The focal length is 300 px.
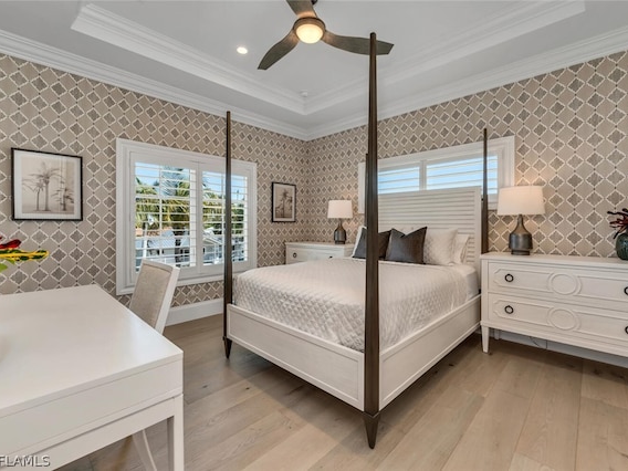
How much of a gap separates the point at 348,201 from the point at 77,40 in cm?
325

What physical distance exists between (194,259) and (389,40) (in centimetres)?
327

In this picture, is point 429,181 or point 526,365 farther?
point 429,181

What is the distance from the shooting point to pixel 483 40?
2.72 metres

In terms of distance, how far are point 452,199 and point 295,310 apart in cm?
230

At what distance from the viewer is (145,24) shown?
2752 millimetres

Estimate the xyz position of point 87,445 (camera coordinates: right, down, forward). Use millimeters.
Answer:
(-611, 568, 850)

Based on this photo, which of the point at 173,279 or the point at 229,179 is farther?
the point at 229,179

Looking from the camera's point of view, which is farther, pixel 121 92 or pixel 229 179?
pixel 121 92

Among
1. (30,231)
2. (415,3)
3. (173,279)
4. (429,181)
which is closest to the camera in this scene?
(173,279)

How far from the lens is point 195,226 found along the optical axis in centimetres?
387

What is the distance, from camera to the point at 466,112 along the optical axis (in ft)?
11.1

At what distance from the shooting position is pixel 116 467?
5.17 feet

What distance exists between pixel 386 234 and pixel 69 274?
3256 mm

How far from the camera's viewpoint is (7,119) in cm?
276

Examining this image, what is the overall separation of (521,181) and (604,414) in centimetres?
208

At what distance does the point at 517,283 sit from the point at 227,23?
3.41 meters

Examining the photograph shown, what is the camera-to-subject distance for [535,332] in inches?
99.0

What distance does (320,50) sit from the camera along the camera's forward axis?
3083 mm

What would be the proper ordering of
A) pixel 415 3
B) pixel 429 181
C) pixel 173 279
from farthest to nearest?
pixel 429 181
pixel 415 3
pixel 173 279

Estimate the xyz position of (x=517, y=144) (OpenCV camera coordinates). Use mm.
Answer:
(2105, -940, 3058)

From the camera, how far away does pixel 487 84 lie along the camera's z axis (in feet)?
10.5

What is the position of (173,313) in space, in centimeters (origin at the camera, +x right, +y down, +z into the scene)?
(-167, 93, 370)
